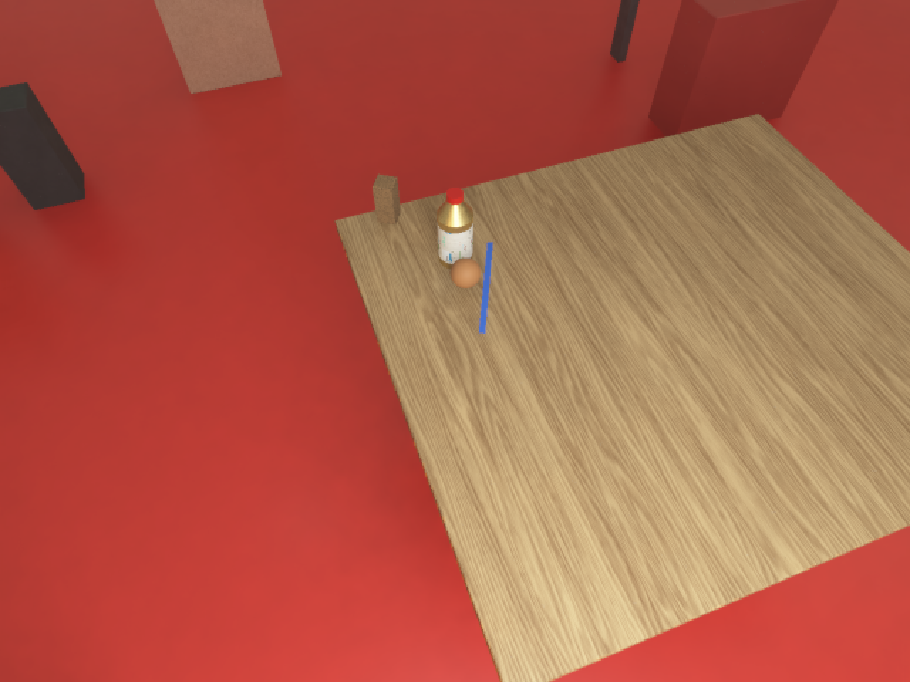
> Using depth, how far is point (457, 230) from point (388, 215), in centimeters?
19.9 centimetres
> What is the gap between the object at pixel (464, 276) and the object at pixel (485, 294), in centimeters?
1.4 centimetres
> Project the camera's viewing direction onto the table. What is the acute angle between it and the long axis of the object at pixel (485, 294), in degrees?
6 deg
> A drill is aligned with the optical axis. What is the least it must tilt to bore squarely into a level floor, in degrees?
35 deg
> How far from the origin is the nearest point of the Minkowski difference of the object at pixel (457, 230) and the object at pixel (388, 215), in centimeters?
11.5 centimetres
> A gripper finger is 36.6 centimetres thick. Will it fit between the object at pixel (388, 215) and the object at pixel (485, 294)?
no
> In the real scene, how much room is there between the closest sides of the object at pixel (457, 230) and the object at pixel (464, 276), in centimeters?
0.8 centimetres
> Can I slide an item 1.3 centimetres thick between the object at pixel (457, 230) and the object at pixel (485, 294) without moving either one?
yes
